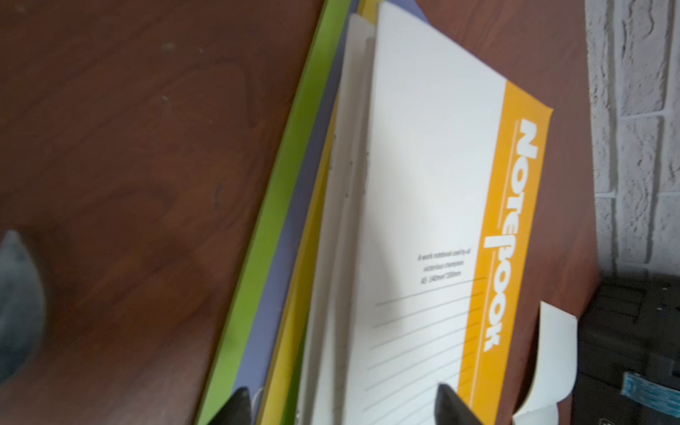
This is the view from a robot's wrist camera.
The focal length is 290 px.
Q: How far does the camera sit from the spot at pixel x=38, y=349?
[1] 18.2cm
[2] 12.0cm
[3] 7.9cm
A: 3
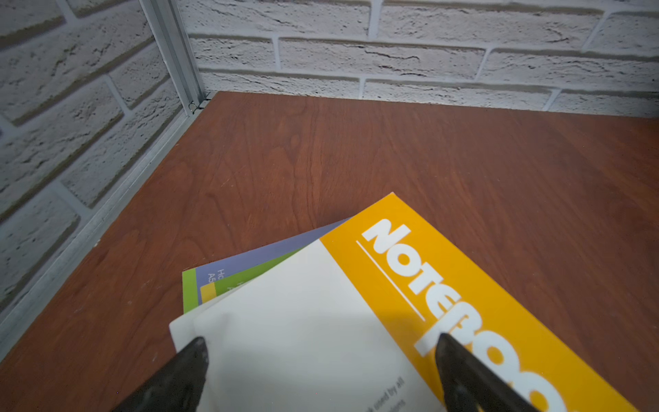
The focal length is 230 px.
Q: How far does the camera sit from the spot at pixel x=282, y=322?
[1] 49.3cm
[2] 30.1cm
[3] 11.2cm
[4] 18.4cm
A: 3
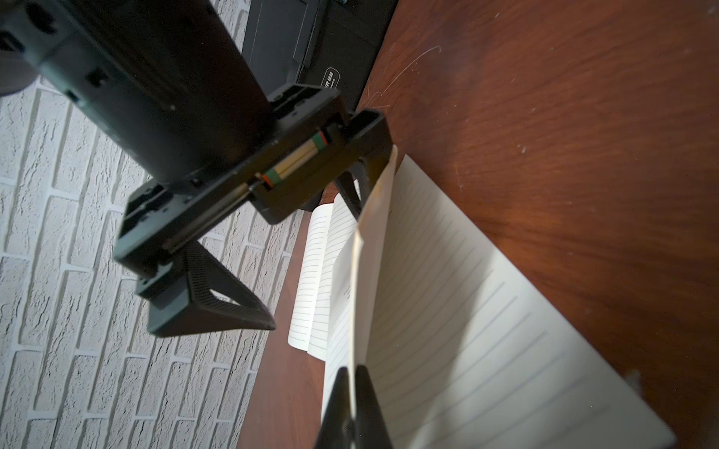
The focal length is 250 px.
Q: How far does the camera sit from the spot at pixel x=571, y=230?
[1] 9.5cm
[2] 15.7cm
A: 1
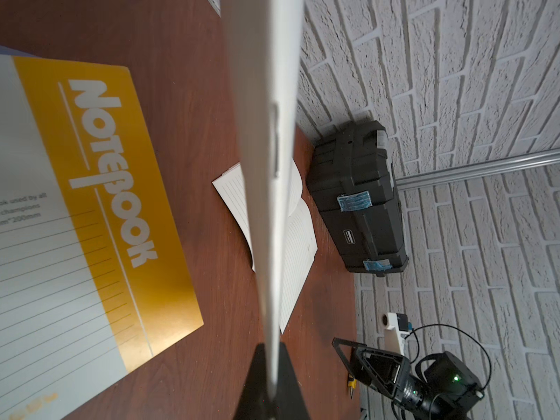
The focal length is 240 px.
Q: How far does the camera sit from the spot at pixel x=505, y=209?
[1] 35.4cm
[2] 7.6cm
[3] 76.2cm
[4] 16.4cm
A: 3
